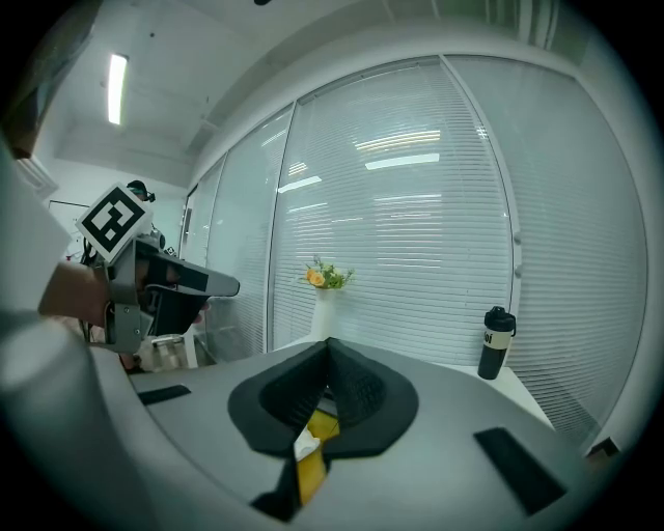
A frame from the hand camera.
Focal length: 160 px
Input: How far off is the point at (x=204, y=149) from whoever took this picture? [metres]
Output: 2.230 metres.
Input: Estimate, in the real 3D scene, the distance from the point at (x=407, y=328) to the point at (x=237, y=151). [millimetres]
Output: 2082 millimetres.
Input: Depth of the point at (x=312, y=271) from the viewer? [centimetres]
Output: 51.2 centimetres.
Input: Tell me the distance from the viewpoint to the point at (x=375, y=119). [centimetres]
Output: 61.5 centimetres.
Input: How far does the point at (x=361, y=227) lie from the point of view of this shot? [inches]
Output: 24.5 inches.
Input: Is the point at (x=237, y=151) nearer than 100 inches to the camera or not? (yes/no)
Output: Yes.
